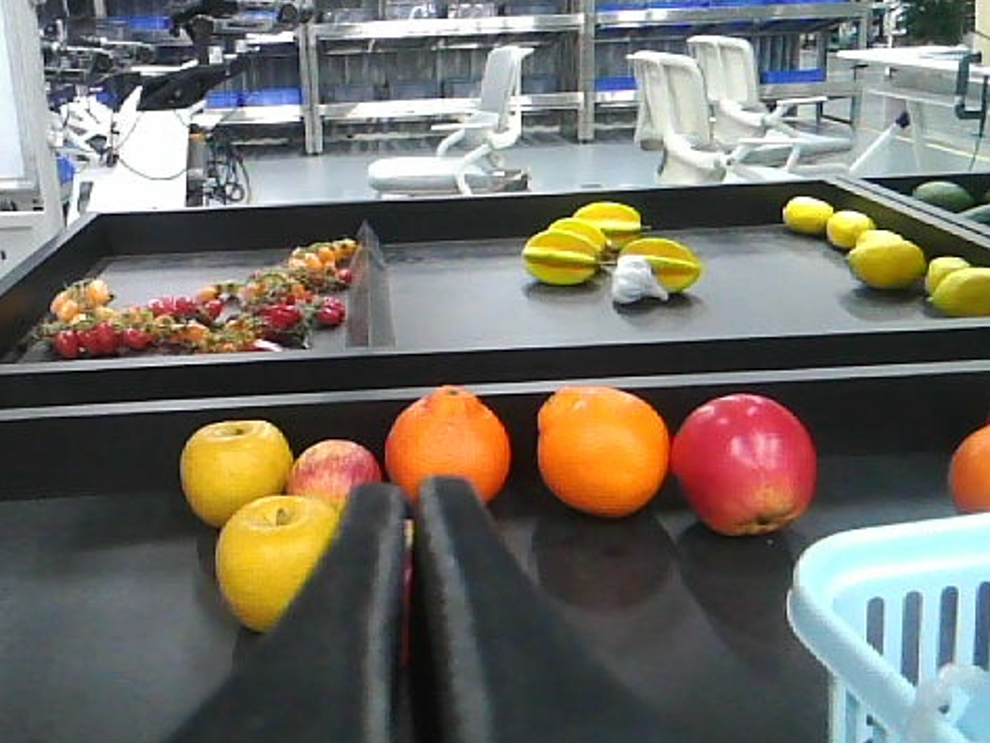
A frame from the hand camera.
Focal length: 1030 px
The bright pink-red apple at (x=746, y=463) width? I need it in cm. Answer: ~9.3 centimetres
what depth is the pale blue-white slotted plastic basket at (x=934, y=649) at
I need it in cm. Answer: ~42.3 centimetres
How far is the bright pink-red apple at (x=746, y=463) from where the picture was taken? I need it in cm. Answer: ~68.4 centimetres
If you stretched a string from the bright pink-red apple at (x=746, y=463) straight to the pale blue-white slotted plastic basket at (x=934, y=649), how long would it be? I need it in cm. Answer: ~26.2 centimetres
